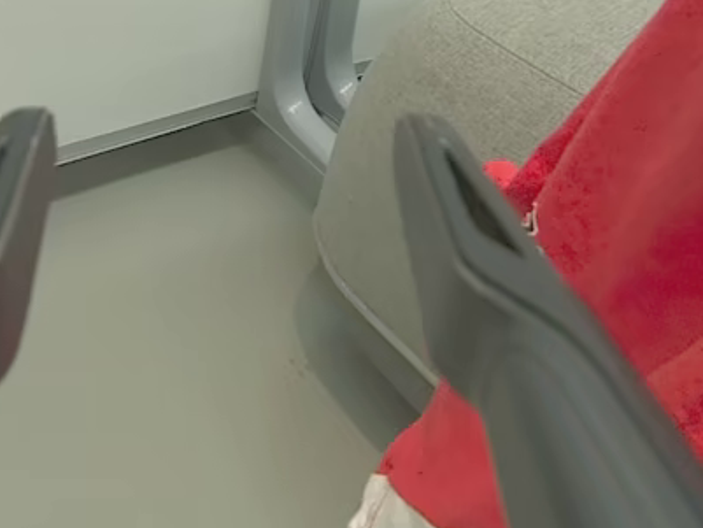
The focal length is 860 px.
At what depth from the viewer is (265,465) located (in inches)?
25.84

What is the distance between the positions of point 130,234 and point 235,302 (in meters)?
0.13

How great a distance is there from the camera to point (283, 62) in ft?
2.71

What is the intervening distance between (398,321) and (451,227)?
0.48m

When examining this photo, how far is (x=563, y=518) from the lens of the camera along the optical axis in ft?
0.26

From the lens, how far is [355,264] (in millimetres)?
607

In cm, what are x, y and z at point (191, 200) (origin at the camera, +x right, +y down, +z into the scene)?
(-16.0, -6.4, 85.7)

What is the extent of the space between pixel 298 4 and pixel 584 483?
763 mm

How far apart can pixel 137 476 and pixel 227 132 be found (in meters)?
0.45

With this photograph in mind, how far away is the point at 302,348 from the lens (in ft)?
2.45

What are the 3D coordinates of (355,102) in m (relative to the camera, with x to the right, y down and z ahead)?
(0.003, -0.113, 0.595)

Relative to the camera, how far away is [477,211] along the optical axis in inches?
4.19

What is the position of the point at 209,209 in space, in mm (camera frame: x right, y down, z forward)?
(-142, -55, 855)

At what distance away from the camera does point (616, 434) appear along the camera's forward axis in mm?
83

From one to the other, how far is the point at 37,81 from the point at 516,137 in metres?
0.40

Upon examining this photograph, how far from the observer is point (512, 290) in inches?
3.77

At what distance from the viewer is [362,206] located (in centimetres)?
58.6
